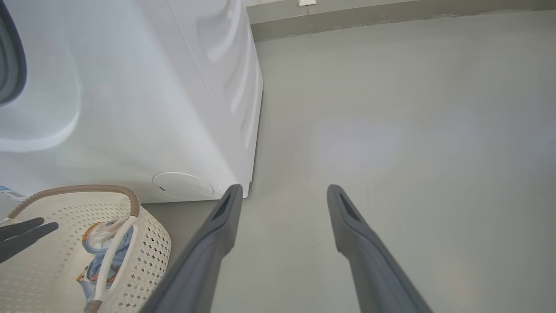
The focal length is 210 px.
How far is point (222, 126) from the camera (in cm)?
32.2
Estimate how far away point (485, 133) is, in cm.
44.7
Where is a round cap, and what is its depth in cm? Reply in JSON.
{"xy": [182, 185], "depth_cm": 38.8}
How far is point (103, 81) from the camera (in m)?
0.21
